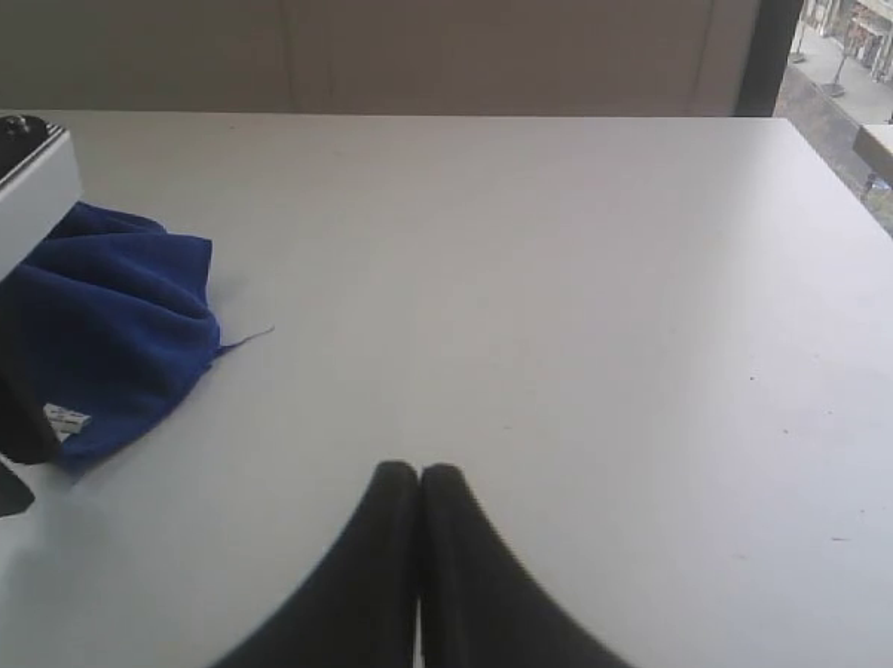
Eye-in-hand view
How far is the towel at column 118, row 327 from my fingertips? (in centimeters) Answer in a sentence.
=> I estimate 28.5 centimeters.
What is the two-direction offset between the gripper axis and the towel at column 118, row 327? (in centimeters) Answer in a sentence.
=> Shift 14.3 centimeters left and 5.6 centimeters down.
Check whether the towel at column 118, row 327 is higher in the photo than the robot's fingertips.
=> Yes.
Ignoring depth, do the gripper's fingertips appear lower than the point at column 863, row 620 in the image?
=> No.
